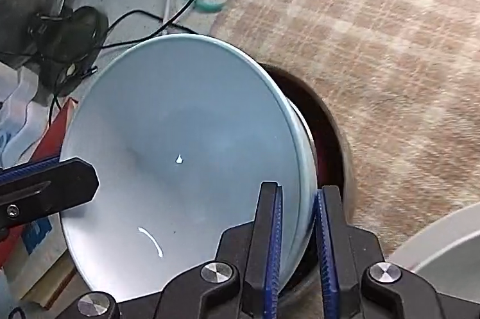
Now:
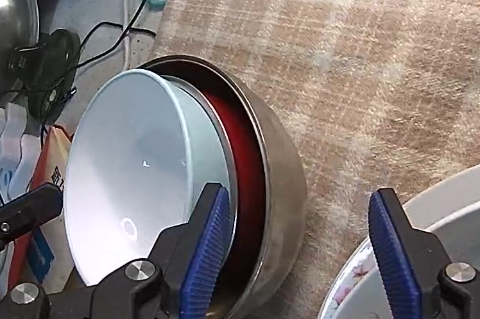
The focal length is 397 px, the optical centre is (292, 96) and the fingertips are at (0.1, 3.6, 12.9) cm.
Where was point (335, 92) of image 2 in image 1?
[380, 122]
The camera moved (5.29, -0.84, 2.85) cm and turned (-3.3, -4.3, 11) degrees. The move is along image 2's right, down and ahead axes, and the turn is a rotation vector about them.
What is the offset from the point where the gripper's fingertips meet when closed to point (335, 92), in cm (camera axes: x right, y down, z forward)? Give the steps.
Match in image 1: (380, 122)
Lens distortion: small
Corrected for the turn = (380, 122) rotated by (3.3, 4.3, -11) degrees = (413, 79)
Disparity in x = 413 - 335 = 78 px
Pixels from centre = 413 - 292 = 121 px
Depth = (focal length * move right - pixels from centre * move ahead) / disparity = (397 * 5.29 - 121 * 2.85) / 78 = (2100.13 - 344.85) / 78 = 1755.28 / 78 = 22.5 cm
Right of the camera = (x - centre x) * depth / focal length = (335 - 292) * 22.5 / 397 = 2.4 cm
Down from the camera = (y - centre y) * depth / focal length = (92 - 96) * 22.5 / 397 = -0.2 cm
Offset = (right, down, depth) - fingertips = (2.4, -0.2, 22.5) - (0.1, 3.6, 12.9) = (2.3, -3.8, 9.6) cm
Between the fingers? no
